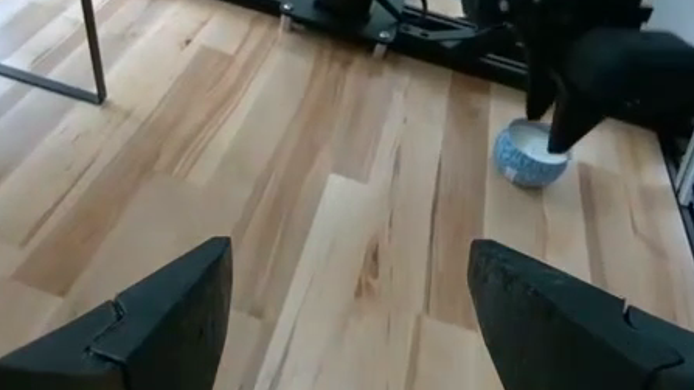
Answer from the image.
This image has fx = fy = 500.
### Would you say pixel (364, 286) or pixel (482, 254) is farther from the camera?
pixel (364, 286)

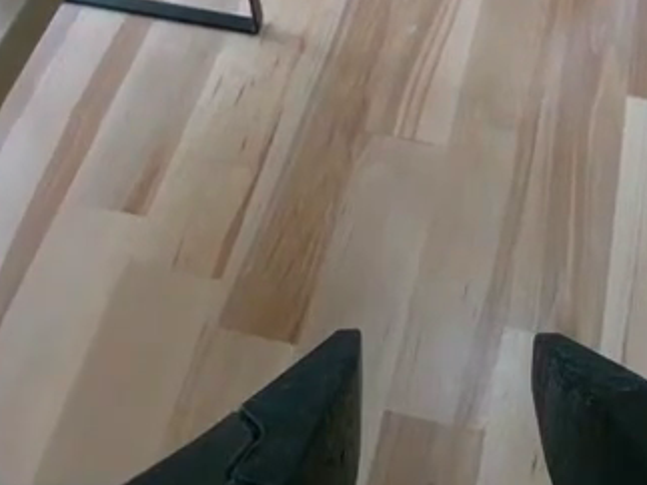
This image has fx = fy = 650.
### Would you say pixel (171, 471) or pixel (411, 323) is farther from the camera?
pixel (411, 323)

